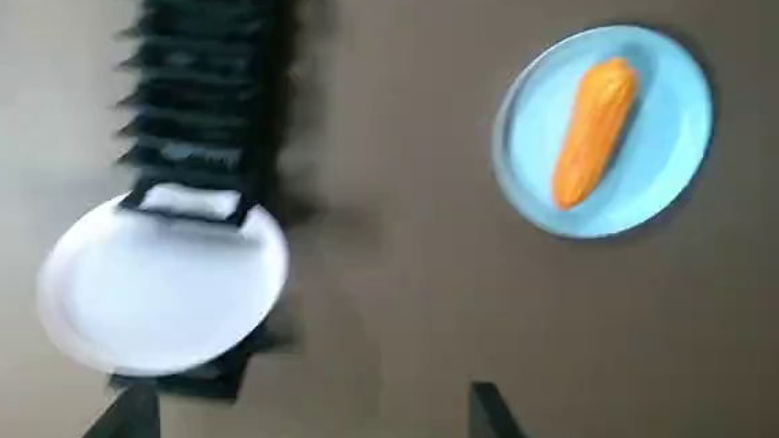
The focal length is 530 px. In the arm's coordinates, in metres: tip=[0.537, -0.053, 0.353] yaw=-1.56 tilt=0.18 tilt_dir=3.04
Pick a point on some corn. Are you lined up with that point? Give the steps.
Corn: at (595, 130)
Where the gripper would land: (345, 153)
Gap right in the image ≈ 0.212 m
Gap up in the image ≈ 0.026 m
Image right, in the arm's axes = (cos(yaw), sin(yaw)) = (cos(-1.56), sin(-1.56)) = (0.011, -1.000)
Image up, in the arm's axes = (-sin(yaw), cos(yaw)) = (1.000, 0.011)
Move = gap right × image right + gap up × image up = 0.212 × (0.011, -1.000) + 0.026 × (1.000, 0.011) = (0.028, -0.212) m
Target = tip + move = (0.537, -0.053) + (0.028, -0.212) = (0.565, -0.265) m
Length of the move = √(0.028² + (-0.212)²) = 0.214 m
Lined up (within 0.02 m)? 0.214 ≥ 0.02, so no
